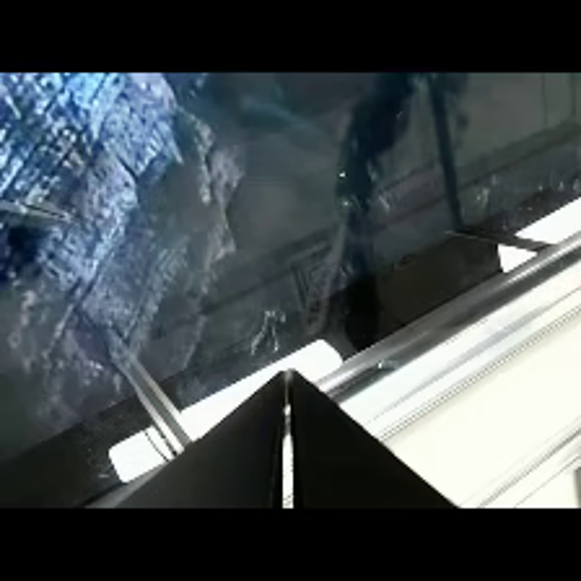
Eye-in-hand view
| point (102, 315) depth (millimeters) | 301 |
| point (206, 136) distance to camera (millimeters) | 300 |
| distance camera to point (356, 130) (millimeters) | 337 |
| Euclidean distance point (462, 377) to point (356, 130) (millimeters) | 189 |
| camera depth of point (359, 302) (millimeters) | 368 |
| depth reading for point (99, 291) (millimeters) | 297 |
